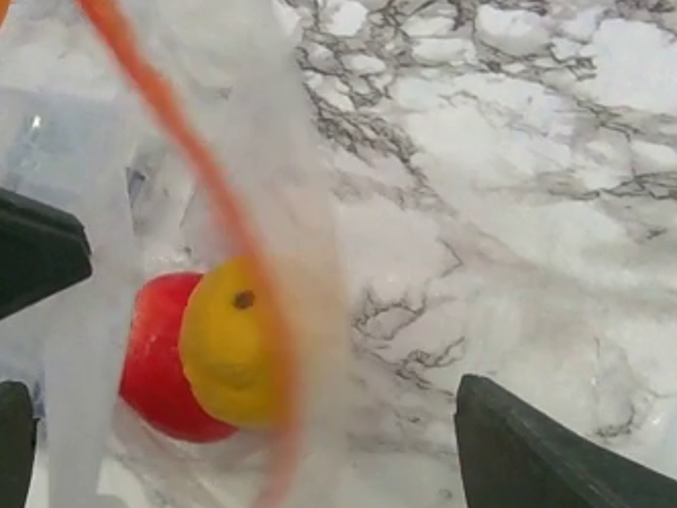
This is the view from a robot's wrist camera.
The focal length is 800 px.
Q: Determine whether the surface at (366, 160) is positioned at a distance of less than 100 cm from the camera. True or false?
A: true
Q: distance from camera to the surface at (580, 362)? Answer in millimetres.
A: Around 347 mm.
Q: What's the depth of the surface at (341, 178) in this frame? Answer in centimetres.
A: Estimated at 41.8 cm.
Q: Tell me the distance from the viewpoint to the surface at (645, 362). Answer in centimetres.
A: Depth: 33.7 cm.
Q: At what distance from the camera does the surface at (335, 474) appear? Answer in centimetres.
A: About 37.8 cm.
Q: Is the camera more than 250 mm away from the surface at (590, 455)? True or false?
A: false
